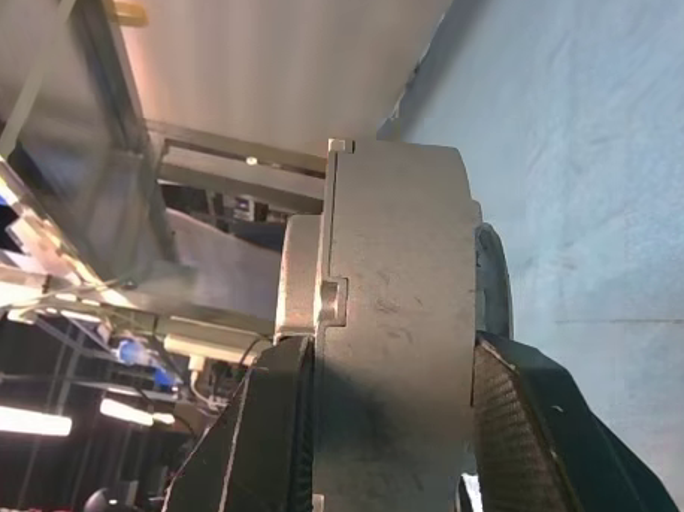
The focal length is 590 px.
Q1. Give the 3D distance separating the surface at (557, 52) and the surface at (348, 323).
A1. 31.7 centimetres

Q2. Give the 3D distance separating the surface at (360, 308) and the surface at (538, 206).
A2. 25.9 centimetres

Q3. Give the 3D distance separating the surface at (504, 379) and the surface at (281, 5).
A3. 84.4 centimetres

